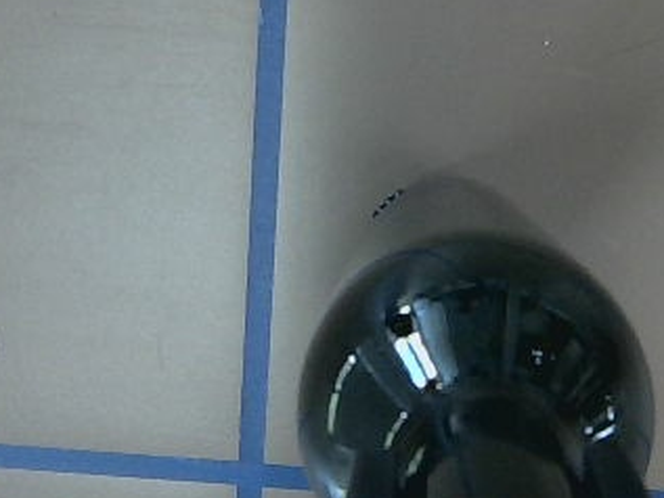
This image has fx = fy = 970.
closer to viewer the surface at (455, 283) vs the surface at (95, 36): The surface at (455, 283).
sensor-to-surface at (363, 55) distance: 0.35 metres.
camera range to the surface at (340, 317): 0.20 metres.
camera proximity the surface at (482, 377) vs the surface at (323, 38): The surface at (482, 377).
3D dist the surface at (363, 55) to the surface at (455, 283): 0.18 metres.
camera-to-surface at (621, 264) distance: 0.36 metres.
